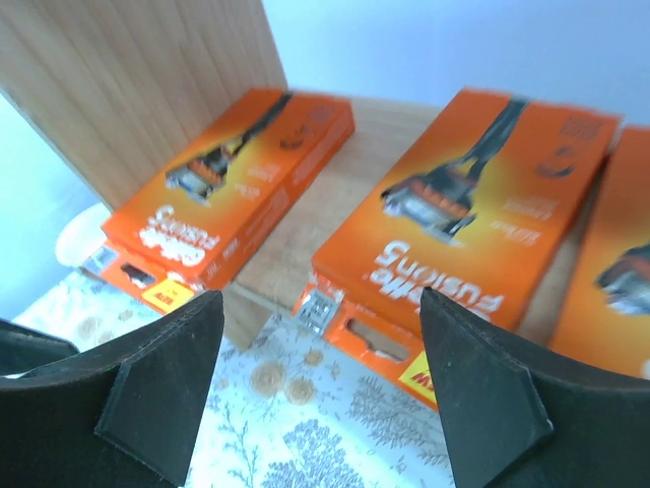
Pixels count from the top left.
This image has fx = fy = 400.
Compared with the right side of the image, does the left side show less or more of the orange pack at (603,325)?
Options: more | less
Answer: less
Does moving the orange pack to the image centre require decreasing its x-coordinate?
Options: yes | no
Answer: yes
